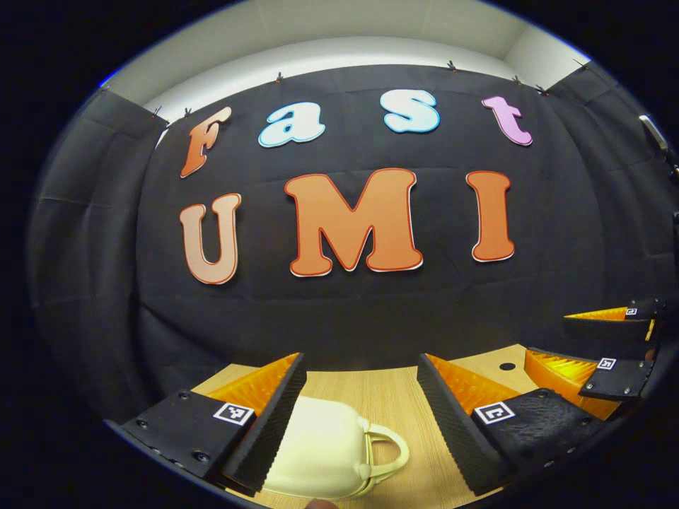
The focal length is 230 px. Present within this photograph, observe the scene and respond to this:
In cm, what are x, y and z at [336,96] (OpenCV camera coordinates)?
(-2.8, -58.2, 55.8)

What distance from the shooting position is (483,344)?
0.58 meters

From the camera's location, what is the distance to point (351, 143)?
1.882 ft

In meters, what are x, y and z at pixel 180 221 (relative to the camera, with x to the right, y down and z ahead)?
(-0.630, -0.145, 0.709)

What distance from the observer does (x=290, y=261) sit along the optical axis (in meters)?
0.65

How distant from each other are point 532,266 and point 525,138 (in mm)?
487

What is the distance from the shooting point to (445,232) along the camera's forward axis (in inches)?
22.10

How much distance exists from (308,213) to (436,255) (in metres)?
0.38

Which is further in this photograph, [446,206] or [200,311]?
[200,311]

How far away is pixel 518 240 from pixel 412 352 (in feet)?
1.69

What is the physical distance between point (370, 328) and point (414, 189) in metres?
0.47

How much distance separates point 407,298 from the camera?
1.987 feet

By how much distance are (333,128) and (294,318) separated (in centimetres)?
67.5

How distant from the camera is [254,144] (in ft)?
2.04

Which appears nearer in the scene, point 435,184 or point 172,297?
point 435,184

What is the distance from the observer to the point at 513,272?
1.733 feet

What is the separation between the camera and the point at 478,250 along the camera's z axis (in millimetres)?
545

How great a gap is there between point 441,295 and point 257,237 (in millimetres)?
583

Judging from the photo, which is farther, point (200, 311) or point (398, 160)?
point (200, 311)

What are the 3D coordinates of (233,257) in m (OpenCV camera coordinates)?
(-0.344, 0.011, 0.672)

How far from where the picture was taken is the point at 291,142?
1.965 ft
